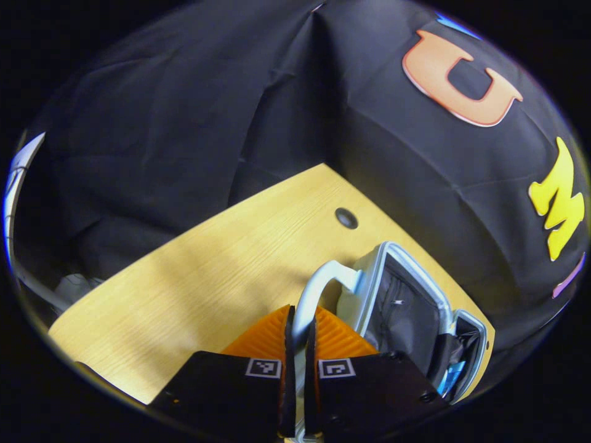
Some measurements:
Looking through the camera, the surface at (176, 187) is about 39.6 centimetres away.
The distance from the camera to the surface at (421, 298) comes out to 22.9 centimetres.
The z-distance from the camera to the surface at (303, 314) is 11.3 centimetres.
